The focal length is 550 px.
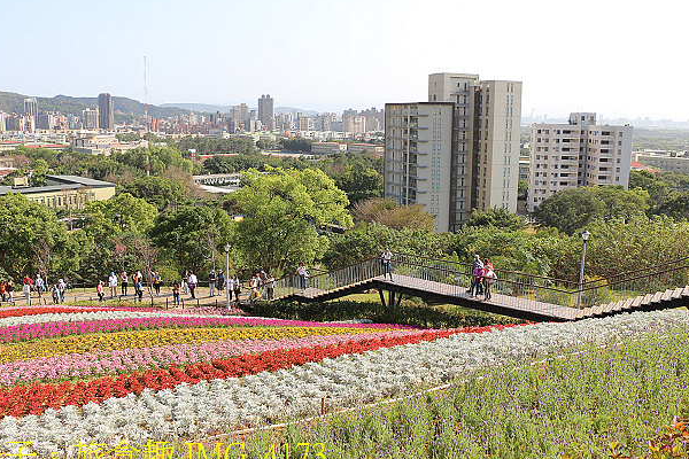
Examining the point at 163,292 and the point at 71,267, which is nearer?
the point at 163,292

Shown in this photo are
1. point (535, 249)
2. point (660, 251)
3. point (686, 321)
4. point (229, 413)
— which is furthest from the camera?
point (535, 249)

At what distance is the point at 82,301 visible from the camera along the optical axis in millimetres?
27875

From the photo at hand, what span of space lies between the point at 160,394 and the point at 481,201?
69613 millimetres

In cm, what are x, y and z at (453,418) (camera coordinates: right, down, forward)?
(138, 239, 698)

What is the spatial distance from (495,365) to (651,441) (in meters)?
3.29

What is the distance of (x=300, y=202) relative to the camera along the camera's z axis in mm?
31338

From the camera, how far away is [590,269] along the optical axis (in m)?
25.8

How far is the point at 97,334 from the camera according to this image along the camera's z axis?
1702 centimetres

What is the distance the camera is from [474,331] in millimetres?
13625

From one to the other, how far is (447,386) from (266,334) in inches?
331

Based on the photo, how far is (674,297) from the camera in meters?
16.3

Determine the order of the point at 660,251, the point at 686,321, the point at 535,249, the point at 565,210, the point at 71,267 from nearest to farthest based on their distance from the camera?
the point at 686,321 < the point at 660,251 < the point at 535,249 < the point at 71,267 < the point at 565,210

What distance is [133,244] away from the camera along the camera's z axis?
40215 mm

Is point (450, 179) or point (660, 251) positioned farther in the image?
point (450, 179)

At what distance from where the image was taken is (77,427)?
25.3 feet

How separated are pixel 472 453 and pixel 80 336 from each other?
46.8 feet

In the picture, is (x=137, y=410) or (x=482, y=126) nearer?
(x=137, y=410)

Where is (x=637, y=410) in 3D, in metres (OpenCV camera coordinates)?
(3.70, 2.28, 6.98)

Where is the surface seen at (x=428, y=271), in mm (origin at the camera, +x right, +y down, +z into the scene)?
(3225, 1602, 21022)

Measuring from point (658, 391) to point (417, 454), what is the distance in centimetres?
368

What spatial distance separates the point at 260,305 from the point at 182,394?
15556 mm

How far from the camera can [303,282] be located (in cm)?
2417
